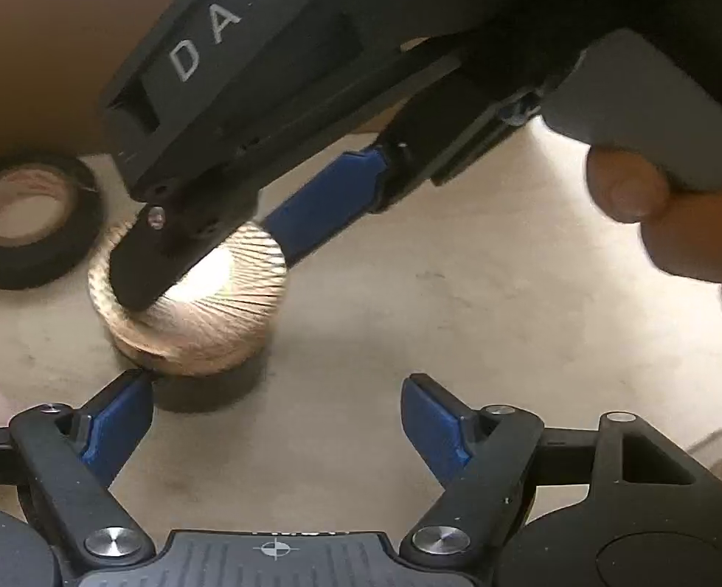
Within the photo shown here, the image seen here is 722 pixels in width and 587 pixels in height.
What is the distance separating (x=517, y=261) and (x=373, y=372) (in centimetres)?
8.2

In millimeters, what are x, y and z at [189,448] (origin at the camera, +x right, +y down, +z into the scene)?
(-48, 45, 149)

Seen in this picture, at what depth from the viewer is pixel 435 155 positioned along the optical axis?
0.135 metres

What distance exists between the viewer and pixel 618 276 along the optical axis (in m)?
0.229

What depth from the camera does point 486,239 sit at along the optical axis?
22.2cm

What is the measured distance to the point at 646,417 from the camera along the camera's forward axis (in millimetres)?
191

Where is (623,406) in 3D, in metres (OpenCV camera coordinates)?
(0.101, 0.044, 0.192)

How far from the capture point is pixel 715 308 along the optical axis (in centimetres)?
23.4

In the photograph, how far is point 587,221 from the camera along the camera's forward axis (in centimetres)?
24.4

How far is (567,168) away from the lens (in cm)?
26.3

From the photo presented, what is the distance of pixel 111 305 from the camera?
0.136 m

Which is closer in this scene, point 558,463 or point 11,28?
point 558,463

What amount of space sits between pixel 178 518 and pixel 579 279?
17.7 centimetres

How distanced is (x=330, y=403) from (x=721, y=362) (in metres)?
0.184

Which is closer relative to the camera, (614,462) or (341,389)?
(614,462)

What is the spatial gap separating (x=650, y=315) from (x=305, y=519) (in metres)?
0.169

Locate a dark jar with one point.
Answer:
(206, 386)
